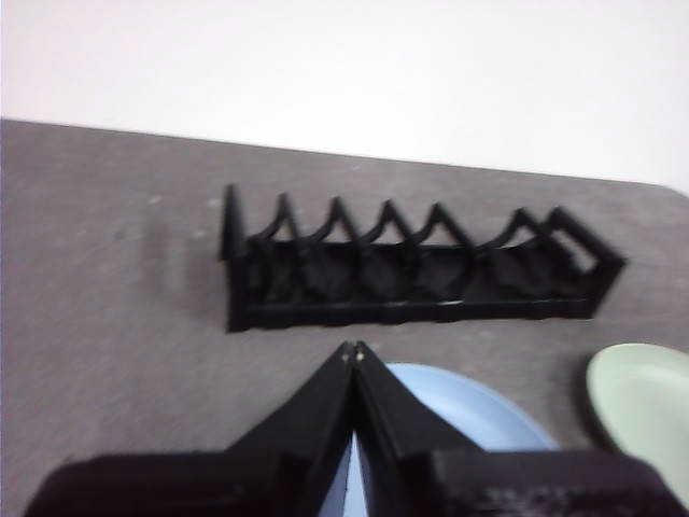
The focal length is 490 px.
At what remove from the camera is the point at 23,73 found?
24.28 inches

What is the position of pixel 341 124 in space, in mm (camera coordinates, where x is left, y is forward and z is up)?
(17, 774, 214)

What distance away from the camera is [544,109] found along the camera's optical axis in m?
0.86

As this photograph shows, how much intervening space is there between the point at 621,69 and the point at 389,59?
1.434 feet

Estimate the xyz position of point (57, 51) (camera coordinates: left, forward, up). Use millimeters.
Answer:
(370, 614, 261)

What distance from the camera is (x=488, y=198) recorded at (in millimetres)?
772

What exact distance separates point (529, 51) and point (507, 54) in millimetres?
39

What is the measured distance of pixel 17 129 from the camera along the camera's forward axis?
0.62m

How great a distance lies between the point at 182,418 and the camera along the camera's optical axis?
32.9 centimetres

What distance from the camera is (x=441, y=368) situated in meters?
0.42

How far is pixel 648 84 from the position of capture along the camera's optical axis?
35.27 inches

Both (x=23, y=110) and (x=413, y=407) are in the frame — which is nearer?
(x=413, y=407)

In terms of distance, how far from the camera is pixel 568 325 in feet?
1.72

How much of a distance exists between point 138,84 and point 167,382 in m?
0.47

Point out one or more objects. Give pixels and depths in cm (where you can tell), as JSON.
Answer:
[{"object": "green plate", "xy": [646, 404], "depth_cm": 43.9}, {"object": "rack", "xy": [415, 275], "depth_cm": 44.5}, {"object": "blue plate", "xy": [452, 414]}]

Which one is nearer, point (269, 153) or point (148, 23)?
point (148, 23)

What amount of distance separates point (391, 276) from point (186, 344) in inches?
7.84

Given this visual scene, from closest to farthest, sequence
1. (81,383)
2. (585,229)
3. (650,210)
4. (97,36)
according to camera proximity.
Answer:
(81,383) → (585,229) → (97,36) → (650,210)
